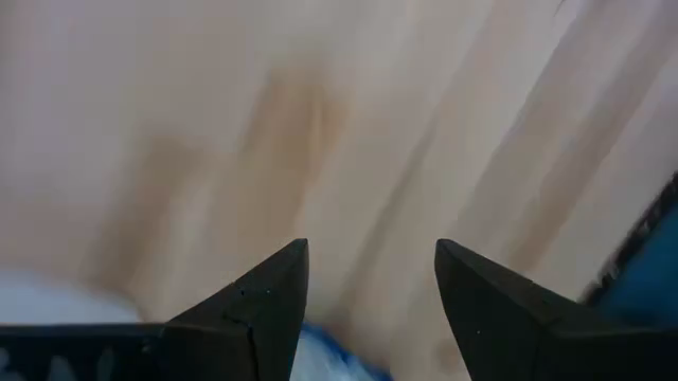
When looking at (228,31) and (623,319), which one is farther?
(623,319)

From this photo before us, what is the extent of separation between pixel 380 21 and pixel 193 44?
0.274 ft

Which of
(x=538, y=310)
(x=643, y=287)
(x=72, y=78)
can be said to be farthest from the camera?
(x=643, y=287)

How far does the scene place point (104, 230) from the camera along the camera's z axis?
161mm

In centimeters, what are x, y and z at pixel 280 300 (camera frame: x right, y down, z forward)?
(-1.3, 2.3, 7.3)

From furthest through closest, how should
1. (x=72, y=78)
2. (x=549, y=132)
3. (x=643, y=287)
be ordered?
(x=643, y=287) → (x=549, y=132) → (x=72, y=78)

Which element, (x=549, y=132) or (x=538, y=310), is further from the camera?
(x=549, y=132)

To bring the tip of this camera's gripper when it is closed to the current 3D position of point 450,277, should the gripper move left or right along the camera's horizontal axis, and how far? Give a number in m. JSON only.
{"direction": "right", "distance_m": 0.020}

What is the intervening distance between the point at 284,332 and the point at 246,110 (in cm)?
11.1

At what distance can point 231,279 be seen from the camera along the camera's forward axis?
0.185 m

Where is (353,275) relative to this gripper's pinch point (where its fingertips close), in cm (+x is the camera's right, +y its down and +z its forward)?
(-0.3, 2.9, 9.1)

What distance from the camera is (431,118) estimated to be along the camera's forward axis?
0.586ft

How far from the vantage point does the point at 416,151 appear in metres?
0.183

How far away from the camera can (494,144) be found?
0.631 feet

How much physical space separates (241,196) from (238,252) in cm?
3.1

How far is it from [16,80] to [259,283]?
14.1 centimetres

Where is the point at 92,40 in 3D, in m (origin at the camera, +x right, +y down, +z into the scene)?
(-0.100, -0.061, 0.136)

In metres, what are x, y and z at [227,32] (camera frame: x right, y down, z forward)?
(-0.049, -0.069, 0.145)

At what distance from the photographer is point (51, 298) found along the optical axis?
0.159 m

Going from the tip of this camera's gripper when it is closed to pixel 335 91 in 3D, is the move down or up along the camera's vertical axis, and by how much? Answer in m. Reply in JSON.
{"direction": "up", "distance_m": 0.068}

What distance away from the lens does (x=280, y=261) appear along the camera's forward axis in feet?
0.284

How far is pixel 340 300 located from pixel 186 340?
0.568 feet

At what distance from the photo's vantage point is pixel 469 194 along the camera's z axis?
0.200 metres

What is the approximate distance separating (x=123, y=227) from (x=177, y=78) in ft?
0.247

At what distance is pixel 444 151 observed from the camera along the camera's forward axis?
0.613 ft

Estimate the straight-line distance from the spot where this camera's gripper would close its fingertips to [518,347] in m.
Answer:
0.052

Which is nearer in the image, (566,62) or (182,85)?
(182,85)
